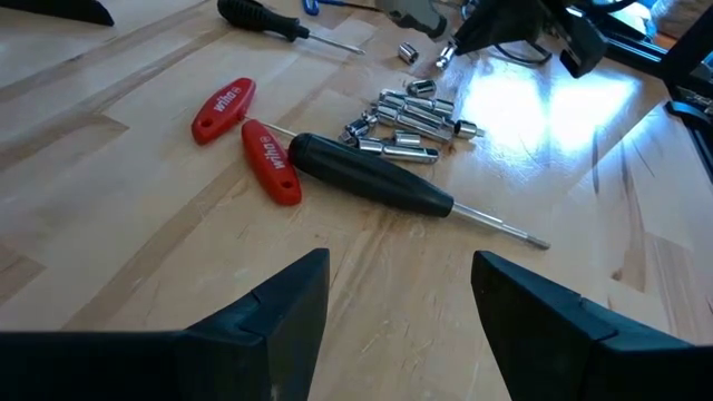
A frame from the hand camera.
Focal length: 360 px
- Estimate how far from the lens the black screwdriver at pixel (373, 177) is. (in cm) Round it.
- 24 centimeters
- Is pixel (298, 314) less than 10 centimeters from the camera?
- yes
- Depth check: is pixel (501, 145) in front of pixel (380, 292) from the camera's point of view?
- no
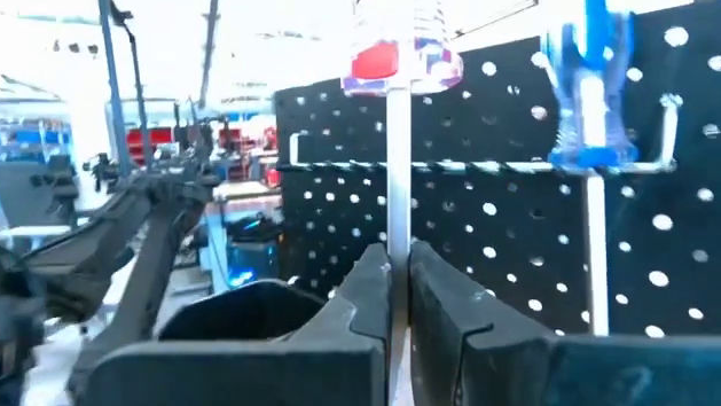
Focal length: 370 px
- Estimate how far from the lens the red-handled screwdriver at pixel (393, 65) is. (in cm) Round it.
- 9 centimeters
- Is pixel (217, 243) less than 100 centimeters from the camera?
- no
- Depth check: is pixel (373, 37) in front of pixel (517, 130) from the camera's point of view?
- yes
